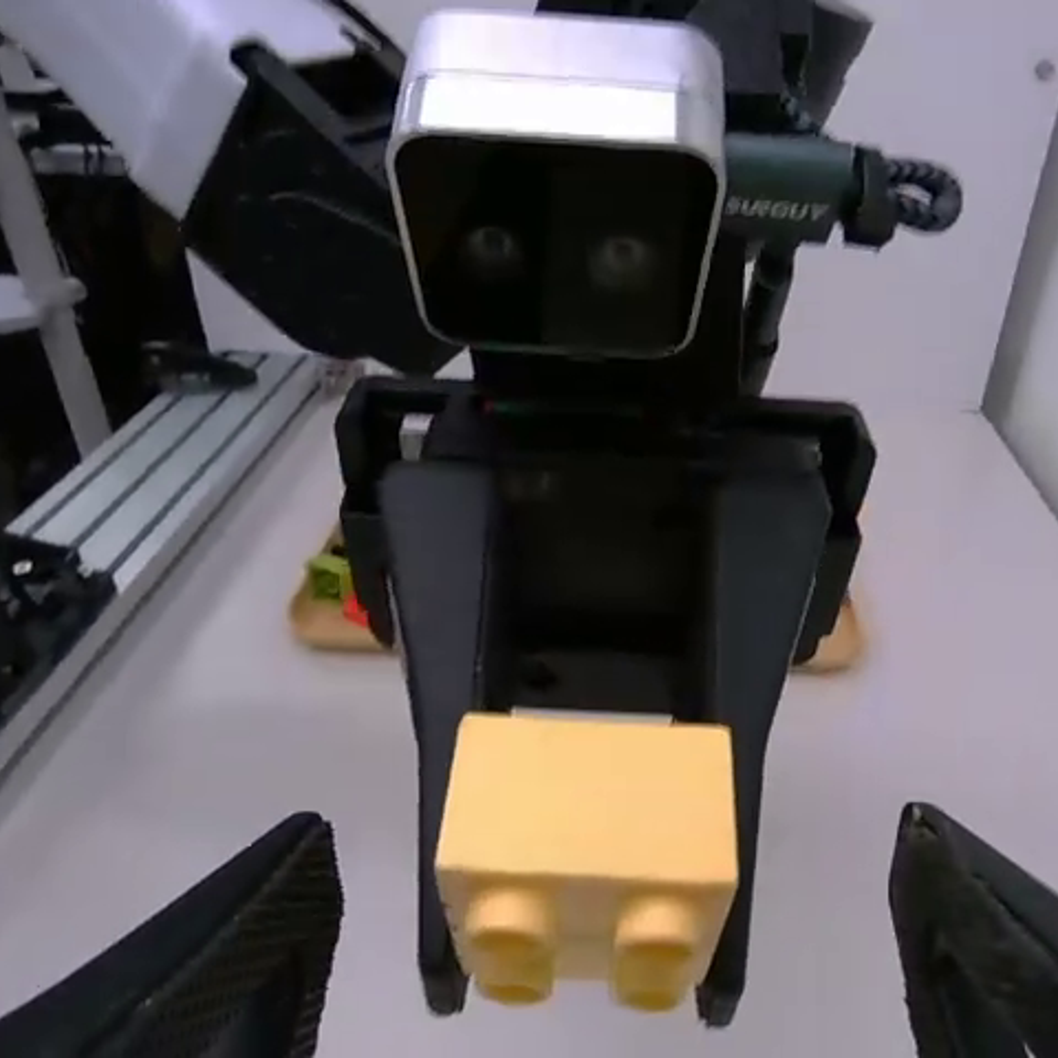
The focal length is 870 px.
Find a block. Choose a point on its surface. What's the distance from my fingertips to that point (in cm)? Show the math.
Where the fingertips would meet: at (612, 856), depth ≈ 9.5 cm
Block: at (587, 838), depth ≈ 9.2 cm
Forward = object depth − fingertip depth = 9.2 − 9.5 = -0.3 cm
Right of the fingertips ≈ -0.3 cm
Down from the fingertips ≈ -0.3 cm
Distance = √(forward² + right² + down²) = √((-0.3)² + (-0.3)² + (-0.3)²) = 0.5 cm
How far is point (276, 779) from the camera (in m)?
0.47
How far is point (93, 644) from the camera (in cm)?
52.3
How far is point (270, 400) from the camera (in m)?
0.81
